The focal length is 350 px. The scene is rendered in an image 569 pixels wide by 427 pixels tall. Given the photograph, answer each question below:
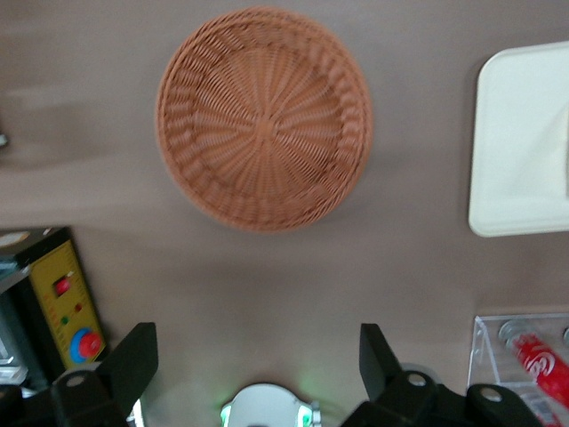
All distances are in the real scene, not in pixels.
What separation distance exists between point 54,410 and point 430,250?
558mm

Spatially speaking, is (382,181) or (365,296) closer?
(382,181)

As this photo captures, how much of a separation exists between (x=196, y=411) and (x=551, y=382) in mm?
650

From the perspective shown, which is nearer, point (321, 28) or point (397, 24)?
point (321, 28)

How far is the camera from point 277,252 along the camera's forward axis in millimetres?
586

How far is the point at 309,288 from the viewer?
23.92 inches

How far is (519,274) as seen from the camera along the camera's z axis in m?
0.57

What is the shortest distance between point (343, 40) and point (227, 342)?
556mm

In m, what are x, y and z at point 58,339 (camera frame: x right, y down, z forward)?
(-0.368, 0.195, 0.551)

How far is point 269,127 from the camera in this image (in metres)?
0.50

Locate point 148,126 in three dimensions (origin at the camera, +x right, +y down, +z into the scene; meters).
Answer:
(-0.211, -0.140, 0.526)

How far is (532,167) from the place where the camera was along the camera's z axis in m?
0.50

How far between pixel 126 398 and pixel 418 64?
0.50 metres

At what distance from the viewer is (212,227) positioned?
579 mm

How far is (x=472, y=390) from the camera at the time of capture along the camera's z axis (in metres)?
0.10

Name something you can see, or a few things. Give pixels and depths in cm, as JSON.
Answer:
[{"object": "basket", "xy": [264, 117], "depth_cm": 49.6}, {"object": "tray", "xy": [520, 143], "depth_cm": 49.4}, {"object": "red bottle", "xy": [540, 360], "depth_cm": 51.6}]

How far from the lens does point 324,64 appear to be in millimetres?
451

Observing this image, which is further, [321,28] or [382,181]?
[382,181]
